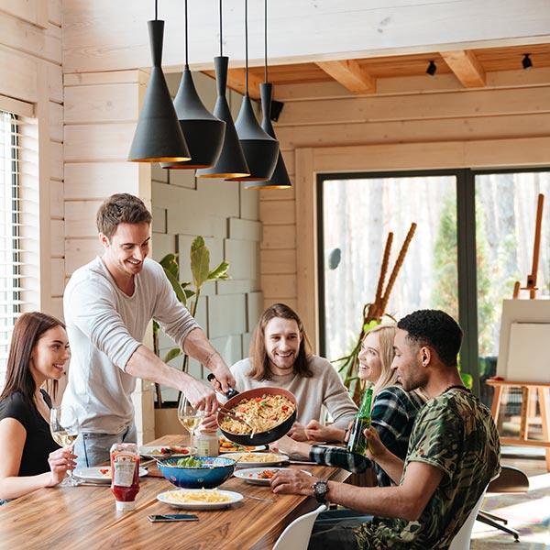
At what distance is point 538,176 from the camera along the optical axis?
23.6 ft

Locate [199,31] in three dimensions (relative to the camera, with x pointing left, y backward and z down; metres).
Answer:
(0.36, -4.29, -1.15)

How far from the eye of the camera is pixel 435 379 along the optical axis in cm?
244

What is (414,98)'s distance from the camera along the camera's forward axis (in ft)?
23.4

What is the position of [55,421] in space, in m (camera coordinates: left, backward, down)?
(0.61, -2.54, 0.41)

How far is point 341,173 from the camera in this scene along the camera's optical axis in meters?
7.46

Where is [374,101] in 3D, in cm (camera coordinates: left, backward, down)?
(-79, -721, -138)

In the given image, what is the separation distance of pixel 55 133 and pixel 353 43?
147 centimetres

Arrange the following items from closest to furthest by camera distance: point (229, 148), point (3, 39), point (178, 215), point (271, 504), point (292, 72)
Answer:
point (271, 504) → point (229, 148) → point (3, 39) → point (178, 215) → point (292, 72)

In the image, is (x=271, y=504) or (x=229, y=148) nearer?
(x=271, y=504)

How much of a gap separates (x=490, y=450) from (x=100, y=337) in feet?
4.40

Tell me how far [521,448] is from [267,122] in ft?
15.1

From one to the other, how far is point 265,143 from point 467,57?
121 inches

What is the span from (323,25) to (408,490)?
2.52 m

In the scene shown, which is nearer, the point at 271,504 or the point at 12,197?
the point at 271,504

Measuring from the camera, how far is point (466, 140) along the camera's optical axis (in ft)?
23.2

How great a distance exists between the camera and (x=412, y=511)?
2.25 meters

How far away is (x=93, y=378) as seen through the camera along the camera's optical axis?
3178 millimetres

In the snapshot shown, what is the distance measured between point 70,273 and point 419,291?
3.64m

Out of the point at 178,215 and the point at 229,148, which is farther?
the point at 178,215

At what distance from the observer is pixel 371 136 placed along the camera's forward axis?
23.8 feet

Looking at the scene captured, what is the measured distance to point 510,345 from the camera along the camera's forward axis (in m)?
6.37

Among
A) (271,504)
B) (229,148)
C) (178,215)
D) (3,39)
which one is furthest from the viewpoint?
(178,215)
